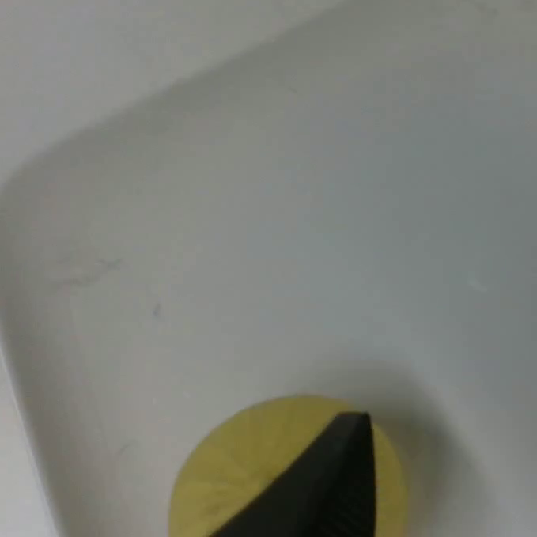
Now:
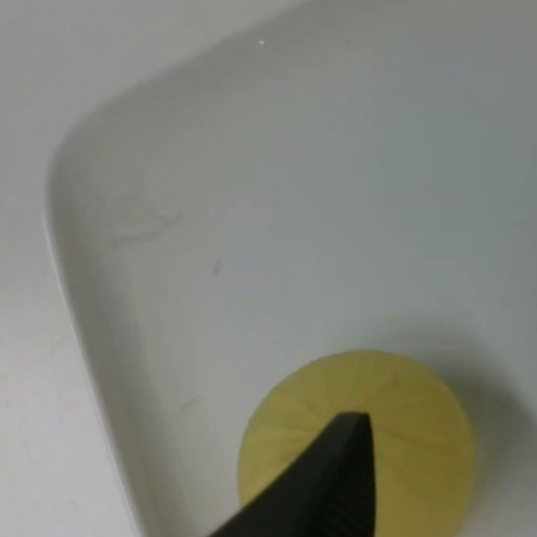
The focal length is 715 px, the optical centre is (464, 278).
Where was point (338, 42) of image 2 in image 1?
[279, 86]
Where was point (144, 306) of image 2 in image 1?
[80, 351]
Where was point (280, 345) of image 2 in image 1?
[216, 389]
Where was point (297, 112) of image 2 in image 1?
[238, 156]
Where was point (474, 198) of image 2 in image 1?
[409, 241]
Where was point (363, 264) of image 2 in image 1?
[300, 307]
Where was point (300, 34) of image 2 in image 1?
[241, 78]
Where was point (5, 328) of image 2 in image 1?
out of view
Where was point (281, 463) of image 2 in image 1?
[208, 513]
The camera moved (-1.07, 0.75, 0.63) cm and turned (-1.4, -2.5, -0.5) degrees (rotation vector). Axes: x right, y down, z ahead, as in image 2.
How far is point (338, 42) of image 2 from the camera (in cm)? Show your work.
In image 1: (279, 86)
Lens distortion: small
Corrected for the turn = (279, 86) rotated by (1.4, 2.5, 0.5) degrees = (313, 68)
Disparity in y = 68 - 42 = 26 px
Pixels from centre = 68 - 278 = -210 px
Depth = (focal length * move down - pixels from centre * move ahead) / disparity = (715 * 0.75 - (-210) * 0.63) / 26 = (536.25 - (-132.3)) / 26 = 668.55 / 26 = 25.7 cm
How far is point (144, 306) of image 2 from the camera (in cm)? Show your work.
In image 1: (80, 351)
Lens distortion: small
Corrected for the turn = (80, 351) rotated by (1.4, 2.5, 0.5) degrees = (120, 329)
Disparity in x = 120 - 144 = -24 px
Pixels from centre = 120 - 464 = -344 px
Depth = (focal length * move right - pixels from centre * move ahead) / disparity = (715 * (-1.07) - (-344) * 0.63) / (-24) = (-765.05 - (-216.72)) / (-24) = -548.33 / (-24) = 22.8 cm
